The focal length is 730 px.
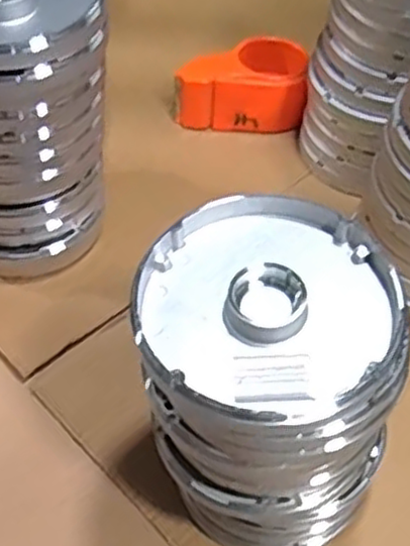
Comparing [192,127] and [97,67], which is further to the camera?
[192,127]

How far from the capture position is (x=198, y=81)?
2.305 ft

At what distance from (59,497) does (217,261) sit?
0.237 metres

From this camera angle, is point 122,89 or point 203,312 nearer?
point 203,312

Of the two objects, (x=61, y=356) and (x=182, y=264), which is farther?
(x=61, y=356)

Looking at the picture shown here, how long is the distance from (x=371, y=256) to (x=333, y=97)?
0.278m

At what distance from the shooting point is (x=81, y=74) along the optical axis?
50.8cm

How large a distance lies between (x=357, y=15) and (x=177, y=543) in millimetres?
425

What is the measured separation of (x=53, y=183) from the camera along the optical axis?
1.866ft

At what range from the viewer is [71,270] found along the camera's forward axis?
0.637 metres

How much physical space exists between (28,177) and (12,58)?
4.22 inches

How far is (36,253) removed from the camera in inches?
24.22

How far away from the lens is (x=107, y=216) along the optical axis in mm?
658

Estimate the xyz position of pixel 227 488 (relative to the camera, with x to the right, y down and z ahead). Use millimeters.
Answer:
(13, 127, 427)

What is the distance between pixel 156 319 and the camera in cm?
37.8

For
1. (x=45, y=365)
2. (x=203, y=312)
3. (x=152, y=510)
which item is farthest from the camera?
(x=45, y=365)

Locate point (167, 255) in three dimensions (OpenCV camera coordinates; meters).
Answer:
(-0.021, -0.009, 0.397)

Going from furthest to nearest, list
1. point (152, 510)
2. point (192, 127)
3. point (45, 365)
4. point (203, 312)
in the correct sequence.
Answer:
point (192, 127), point (45, 365), point (152, 510), point (203, 312)

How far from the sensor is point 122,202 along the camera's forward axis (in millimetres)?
667

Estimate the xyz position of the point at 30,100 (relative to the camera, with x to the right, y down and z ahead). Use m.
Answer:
(-0.119, -0.118, 0.505)

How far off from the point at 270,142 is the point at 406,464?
0.349 m

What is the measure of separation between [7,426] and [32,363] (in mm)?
54

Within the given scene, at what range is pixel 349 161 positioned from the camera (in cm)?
66.3
